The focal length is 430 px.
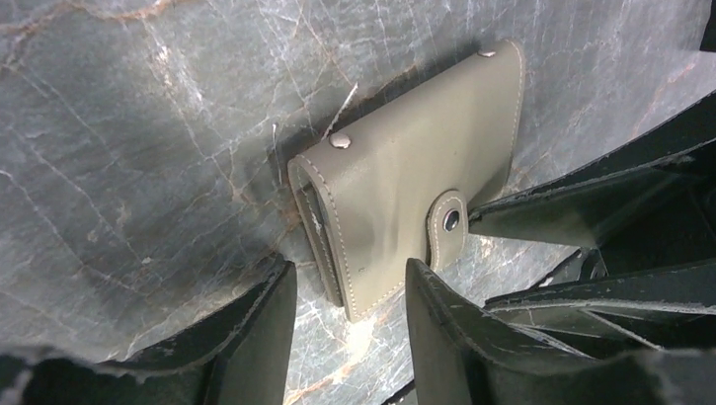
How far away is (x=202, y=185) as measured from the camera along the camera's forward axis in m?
0.12

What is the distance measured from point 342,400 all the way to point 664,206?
0.17 meters

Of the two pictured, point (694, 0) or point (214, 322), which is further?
point (694, 0)

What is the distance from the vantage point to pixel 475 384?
60 mm

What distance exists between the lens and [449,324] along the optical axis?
88 mm

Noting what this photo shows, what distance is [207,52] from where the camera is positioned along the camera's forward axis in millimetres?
108

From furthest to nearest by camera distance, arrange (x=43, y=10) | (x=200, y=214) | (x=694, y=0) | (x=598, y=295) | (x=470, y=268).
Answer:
(x=694, y=0) → (x=470, y=268) → (x=598, y=295) → (x=200, y=214) → (x=43, y=10)

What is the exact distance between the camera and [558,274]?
0.33 metres

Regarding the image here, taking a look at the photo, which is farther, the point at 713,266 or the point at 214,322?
the point at 713,266

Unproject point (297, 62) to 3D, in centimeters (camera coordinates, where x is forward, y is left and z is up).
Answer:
(12.5, 1.8, 4.1)

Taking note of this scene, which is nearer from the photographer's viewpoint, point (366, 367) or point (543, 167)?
point (366, 367)

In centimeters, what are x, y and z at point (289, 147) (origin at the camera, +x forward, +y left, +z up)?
(13.4, 2.1, 1.7)

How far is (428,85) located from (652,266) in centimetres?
12.6

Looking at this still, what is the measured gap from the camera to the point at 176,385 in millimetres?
49

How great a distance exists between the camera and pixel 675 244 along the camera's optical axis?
6.82 inches

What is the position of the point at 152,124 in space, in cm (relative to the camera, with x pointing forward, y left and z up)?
(10.6, 5.1, 1.9)

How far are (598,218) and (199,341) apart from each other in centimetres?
16.9

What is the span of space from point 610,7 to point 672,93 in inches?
6.68

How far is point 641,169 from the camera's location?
16.1 centimetres

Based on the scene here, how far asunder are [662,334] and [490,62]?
123 mm

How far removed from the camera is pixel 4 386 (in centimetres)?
3.1

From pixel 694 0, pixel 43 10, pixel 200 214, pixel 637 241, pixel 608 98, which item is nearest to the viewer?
pixel 43 10

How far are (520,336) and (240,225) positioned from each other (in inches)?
3.40
